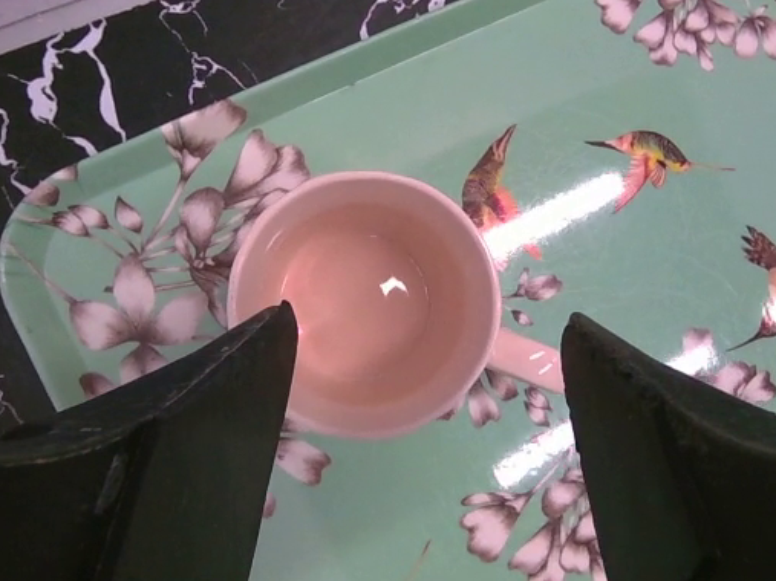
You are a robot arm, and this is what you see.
**I need the approach-axis distance from the fingertips to the pink mug. Measure in metres. Reply in plain English.**
To be level with the pink mug, the gripper must still advance 0.092 m.

**What's the lateral misalignment of the pink mug relative to the jaws, in metres? Reply in plain English.**
The sideways correction needed to align the end effector with the pink mug is 0.021 m left.

